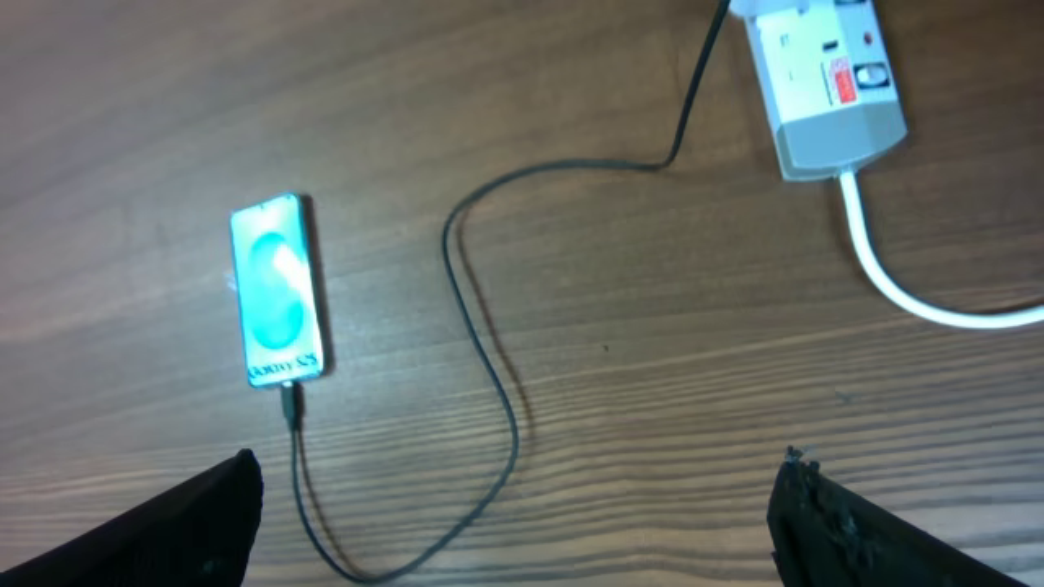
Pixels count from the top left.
Q1. Length of the rectangular phone at pixel 269,229 (longest side)? Answer in metres. Round it.
A1. 0.14 metres

Q2. Checking: how far is the rectangular phone at pixel 269,229 from my camera right now? Answer in metres. Round it.
A2. 0.42 metres

